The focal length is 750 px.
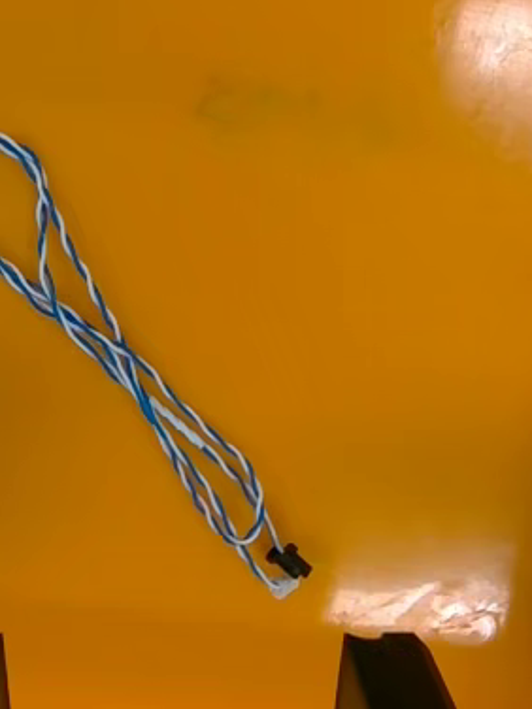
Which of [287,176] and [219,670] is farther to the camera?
[219,670]

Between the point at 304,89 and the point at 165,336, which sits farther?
the point at 165,336

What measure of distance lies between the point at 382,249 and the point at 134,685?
0.519 ft

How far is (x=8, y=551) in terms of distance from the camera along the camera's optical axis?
21.9 centimetres

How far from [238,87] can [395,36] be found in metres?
0.04

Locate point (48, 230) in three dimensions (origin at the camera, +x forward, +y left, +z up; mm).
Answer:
(183, 55, 31)

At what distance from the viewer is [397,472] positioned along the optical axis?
0.728 feet

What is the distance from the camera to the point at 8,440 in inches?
8.07

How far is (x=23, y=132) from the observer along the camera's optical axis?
0.571ft

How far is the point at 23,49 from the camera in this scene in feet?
0.55

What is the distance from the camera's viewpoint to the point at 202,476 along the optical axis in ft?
0.70

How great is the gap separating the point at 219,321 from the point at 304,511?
6.4 centimetres

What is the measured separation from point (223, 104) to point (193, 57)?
1.3cm

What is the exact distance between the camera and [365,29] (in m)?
0.17

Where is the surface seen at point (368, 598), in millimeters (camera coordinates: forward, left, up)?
(238, -31, -74)

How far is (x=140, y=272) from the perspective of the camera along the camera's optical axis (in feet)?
0.63

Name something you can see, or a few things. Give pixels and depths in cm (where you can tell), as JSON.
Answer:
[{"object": "black end plug", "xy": [287, 562], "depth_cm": 21.9}, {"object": "twisted blue-and-white cable", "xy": [100, 351]}]
